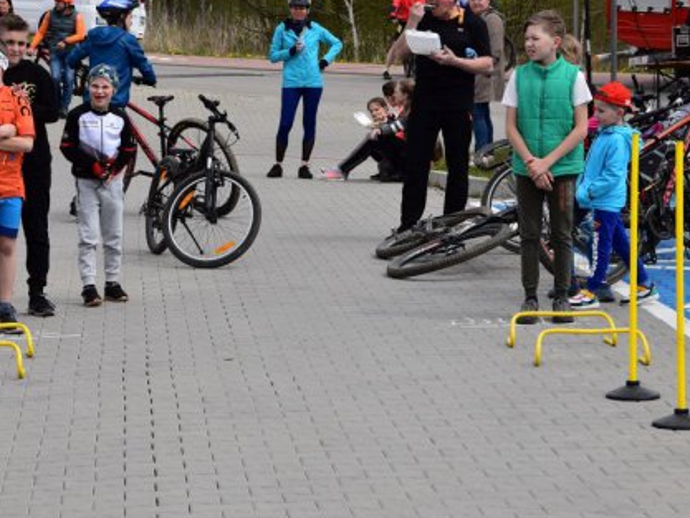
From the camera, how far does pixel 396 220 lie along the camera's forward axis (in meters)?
16.0

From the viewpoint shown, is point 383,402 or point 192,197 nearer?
point 383,402

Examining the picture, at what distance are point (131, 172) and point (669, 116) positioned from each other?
163 inches

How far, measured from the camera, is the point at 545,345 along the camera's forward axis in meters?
10.5

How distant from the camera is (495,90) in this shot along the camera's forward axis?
19.9m

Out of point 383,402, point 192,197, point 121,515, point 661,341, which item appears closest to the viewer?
point 121,515

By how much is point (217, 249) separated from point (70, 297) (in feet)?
5.42

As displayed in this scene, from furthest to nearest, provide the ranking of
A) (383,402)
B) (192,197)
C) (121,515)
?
(192,197)
(383,402)
(121,515)

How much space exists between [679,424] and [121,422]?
7.75 ft

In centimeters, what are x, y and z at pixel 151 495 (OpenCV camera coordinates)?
(-70, 86, 728)

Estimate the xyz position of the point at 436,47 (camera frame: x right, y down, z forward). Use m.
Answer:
(0.60, -1.39, 13.23)

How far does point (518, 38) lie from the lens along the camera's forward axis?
4798cm

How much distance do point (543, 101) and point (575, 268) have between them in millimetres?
1704

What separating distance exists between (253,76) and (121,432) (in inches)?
1089

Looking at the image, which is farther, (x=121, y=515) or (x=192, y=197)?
(x=192, y=197)

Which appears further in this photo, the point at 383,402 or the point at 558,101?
the point at 558,101

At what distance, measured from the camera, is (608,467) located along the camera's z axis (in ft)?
25.3

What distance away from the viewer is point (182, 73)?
36304mm

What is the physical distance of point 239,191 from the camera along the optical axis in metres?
13.6

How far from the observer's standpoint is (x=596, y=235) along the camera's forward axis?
12068 mm

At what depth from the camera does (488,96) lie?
18599mm

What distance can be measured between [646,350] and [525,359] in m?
0.61

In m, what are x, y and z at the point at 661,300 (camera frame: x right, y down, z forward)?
(1.91, 0.25, 12.18)
